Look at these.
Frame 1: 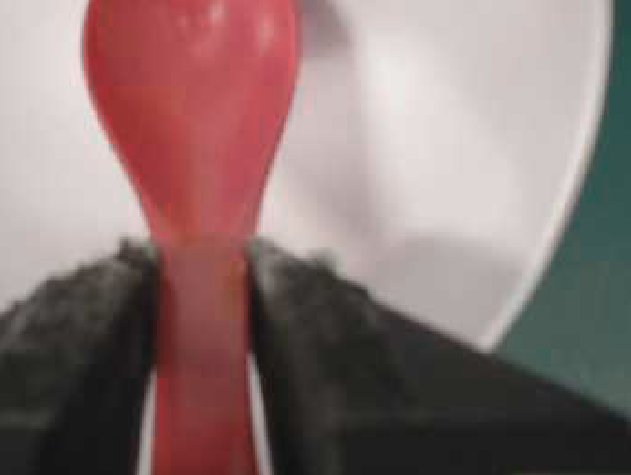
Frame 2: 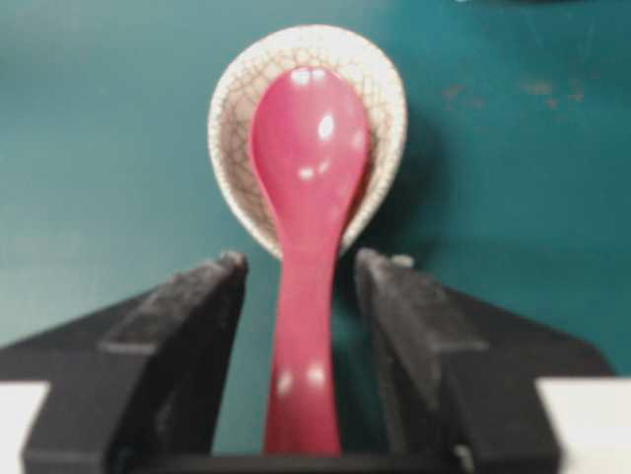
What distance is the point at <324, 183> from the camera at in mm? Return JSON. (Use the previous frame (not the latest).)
{"estimate_mm": 212}
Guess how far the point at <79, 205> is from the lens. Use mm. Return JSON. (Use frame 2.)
{"estimate_mm": 228}
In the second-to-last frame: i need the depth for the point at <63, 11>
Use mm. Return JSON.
{"estimate_mm": 218}
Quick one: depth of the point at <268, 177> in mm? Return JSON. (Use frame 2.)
{"estimate_mm": 198}
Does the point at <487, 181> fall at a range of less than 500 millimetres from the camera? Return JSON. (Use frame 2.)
{"estimate": true}
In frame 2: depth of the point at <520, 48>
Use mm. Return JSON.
{"estimate_mm": 242}
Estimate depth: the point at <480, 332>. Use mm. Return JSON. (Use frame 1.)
{"estimate_mm": 176}
